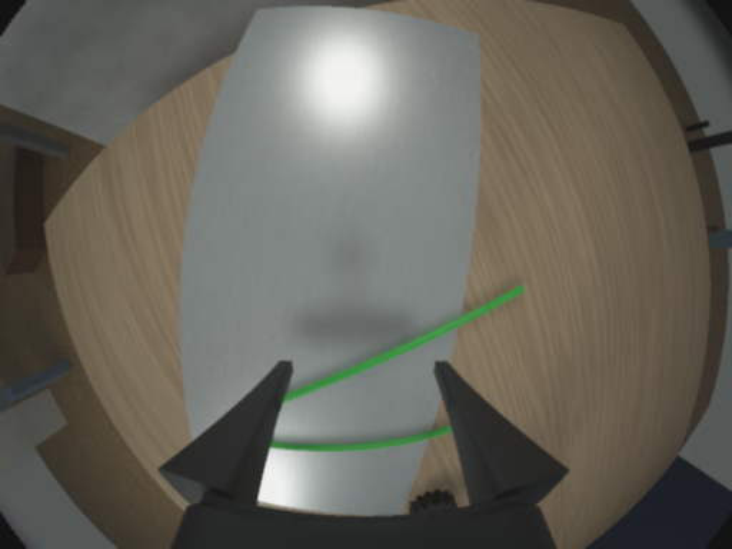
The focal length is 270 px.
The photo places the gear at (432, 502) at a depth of 18.7cm.
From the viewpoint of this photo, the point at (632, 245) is 19.5cm away.
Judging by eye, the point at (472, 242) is 18.5cm from the camera.
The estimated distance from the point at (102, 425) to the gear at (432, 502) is 198.3cm.
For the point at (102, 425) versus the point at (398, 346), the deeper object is the point at (102, 425).
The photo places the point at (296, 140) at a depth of 17.3cm.
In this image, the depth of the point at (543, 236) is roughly 18.8cm.
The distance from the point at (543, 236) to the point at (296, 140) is 20.6cm.
